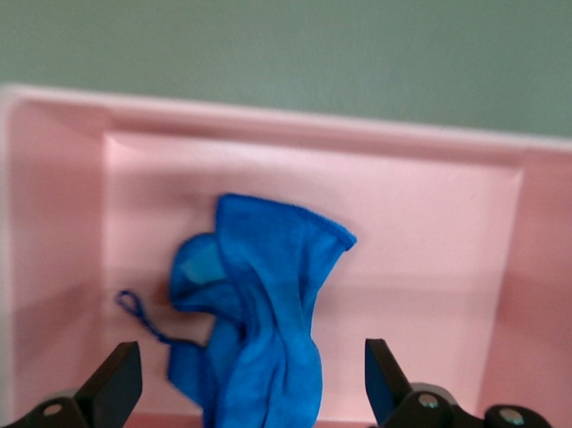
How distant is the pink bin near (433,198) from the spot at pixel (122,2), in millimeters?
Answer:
about 250 mm
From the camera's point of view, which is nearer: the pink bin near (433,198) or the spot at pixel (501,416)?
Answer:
the spot at pixel (501,416)
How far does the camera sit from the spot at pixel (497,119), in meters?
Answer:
about 0.271 m
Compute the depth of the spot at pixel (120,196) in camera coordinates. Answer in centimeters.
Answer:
about 26.0 cm
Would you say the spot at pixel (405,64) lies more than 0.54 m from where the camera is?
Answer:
no
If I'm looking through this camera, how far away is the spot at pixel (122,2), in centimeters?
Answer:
about 23.9 cm
